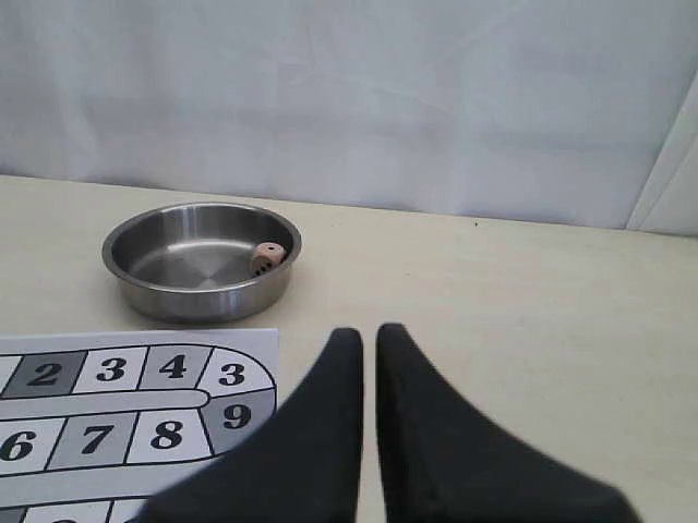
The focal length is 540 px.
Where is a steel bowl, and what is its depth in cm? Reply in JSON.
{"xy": [178, 258], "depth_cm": 55.9}
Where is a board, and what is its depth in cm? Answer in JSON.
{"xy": [112, 414], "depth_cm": 37.5}
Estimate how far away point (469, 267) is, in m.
0.596
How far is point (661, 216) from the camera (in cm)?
69.9
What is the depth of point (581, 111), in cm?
64.6
